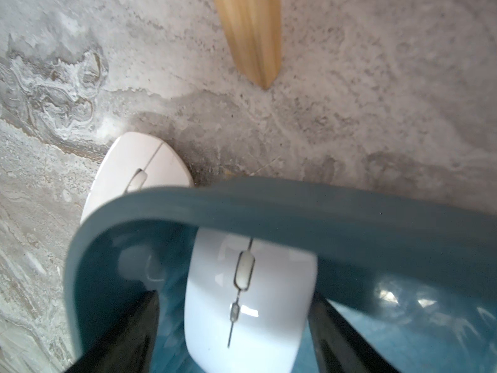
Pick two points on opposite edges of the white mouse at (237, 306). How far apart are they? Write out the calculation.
Physical span ≈ 4.5 cm
Edges: (185, 295), (305, 321)
Apparent span = √((305 − 185)² + (321 − 295)²) = 123 px
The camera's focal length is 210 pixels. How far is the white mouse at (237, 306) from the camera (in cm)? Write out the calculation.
Distance from the camera = focal length × physical span ÷ apparent span = 210 × 4.5 ÷ 123 = 7.7 cm
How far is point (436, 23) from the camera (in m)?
0.065
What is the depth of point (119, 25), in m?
0.108
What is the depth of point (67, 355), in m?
0.239
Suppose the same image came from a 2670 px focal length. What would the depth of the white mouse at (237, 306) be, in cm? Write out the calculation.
Distance from the camera = focal length × physical span ÷ apparent span = 2670 × 4.5 ÷ 123 = 97.7 cm
